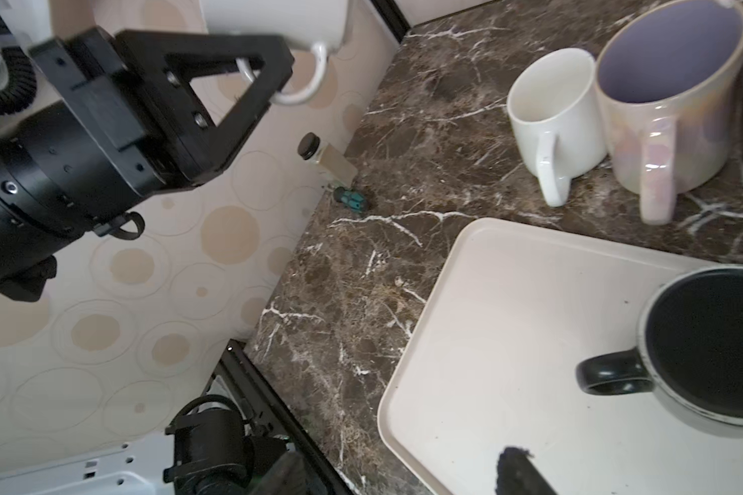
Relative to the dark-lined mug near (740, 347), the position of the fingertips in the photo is lower.
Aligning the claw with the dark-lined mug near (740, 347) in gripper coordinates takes 174 mm to the right and 20 mm down.
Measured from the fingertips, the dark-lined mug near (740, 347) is 190 mm away.
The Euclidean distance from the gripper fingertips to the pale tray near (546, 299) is 281 mm.
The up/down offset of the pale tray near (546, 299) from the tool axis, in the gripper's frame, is 83 mm down.
